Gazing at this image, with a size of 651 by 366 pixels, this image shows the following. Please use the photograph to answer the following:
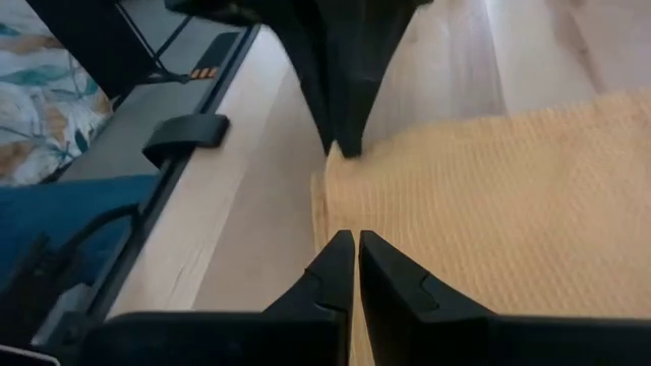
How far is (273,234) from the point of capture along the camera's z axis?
0.161 meters

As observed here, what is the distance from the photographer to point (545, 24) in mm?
205

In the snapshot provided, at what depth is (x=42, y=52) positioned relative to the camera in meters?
1.559

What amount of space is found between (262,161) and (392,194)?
0.260 ft

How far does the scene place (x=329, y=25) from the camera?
0.440 ft

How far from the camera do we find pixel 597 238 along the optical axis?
0.124 meters

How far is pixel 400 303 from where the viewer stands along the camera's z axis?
0.064 m

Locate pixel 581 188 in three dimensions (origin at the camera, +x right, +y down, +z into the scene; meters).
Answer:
(0.107, 0.001, 0.137)

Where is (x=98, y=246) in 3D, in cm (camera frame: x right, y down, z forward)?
(-12.0, 3.2, 17.2)

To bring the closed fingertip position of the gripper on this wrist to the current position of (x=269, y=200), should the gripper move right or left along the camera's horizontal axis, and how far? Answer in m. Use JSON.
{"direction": "left", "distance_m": 0.040}

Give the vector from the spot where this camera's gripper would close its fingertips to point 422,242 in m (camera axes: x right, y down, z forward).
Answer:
(0.031, 0.006, 0.032)

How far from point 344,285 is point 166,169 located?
0.592 ft

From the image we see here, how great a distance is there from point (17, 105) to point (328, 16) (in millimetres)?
2015

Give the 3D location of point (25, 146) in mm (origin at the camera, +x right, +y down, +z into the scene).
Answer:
(-1439, -185, 1566)

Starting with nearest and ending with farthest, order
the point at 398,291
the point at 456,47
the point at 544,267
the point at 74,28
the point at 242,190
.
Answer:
1. the point at 398,291
2. the point at 544,267
3. the point at 242,190
4. the point at 456,47
5. the point at 74,28

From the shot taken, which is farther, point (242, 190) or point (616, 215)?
point (242, 190)

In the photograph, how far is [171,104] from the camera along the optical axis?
180.5 centimetres

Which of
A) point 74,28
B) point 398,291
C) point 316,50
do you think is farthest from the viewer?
point 74,28

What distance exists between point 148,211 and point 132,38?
2179mm

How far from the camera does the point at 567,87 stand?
17.1cm

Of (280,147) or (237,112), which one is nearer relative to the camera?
(280,147)

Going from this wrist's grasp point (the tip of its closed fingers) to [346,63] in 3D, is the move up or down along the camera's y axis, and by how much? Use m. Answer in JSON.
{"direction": "up", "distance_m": 0.070}

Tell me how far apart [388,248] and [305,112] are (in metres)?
0.140

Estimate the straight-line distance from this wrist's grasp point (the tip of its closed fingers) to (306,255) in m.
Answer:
0.047

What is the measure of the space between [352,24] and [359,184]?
0.072 m

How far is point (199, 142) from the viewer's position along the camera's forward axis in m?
0.208

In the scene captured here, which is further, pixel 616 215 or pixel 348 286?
pixel 616 215
